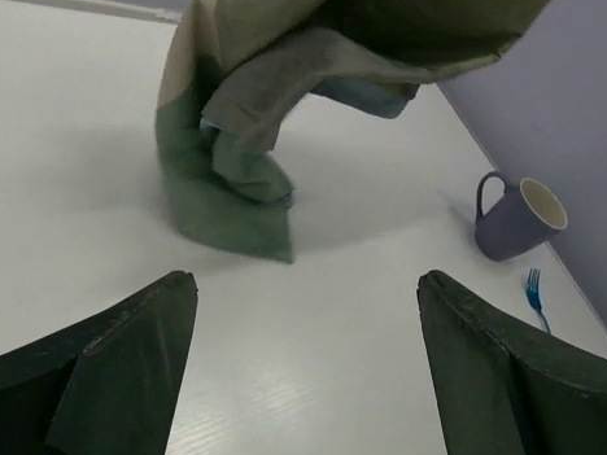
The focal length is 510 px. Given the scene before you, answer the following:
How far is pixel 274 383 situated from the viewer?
0.43m

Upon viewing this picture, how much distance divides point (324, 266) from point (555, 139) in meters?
0.52

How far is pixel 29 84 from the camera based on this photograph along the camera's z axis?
1.610 ft

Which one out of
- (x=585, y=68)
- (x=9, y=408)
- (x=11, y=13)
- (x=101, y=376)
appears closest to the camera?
(x=9, y=408)

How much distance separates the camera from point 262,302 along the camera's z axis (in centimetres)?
47.2

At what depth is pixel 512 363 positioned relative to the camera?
77 mm

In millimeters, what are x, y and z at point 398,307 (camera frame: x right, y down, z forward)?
(104, 88, 552)

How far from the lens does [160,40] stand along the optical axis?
0.62 meters

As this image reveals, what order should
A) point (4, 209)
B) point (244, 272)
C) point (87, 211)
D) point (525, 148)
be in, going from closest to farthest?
point (4, 209)
point (87, 211)
point (244, 272)
point (525, 148)

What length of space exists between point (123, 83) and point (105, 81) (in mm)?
18

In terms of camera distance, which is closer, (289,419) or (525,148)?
(289,419)

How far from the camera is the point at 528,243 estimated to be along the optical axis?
25.65 inches

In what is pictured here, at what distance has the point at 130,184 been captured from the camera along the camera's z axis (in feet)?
1.54

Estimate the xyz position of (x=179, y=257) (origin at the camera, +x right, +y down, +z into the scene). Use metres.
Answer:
(-0.109, 0.026, 0.454)

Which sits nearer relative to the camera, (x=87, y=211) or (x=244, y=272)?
(x=87, y=211)

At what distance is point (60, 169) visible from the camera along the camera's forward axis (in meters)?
0.45

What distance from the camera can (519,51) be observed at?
0.85 m

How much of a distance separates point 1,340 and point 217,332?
15.6 centimetres

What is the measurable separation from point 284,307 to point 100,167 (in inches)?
8.34

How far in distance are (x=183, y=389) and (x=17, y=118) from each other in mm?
283

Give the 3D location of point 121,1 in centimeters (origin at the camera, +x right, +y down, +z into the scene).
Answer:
(-22.3, -27.6, 62.4)

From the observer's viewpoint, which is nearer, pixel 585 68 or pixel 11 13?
pixel 11 13

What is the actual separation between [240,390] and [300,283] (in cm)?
12.9
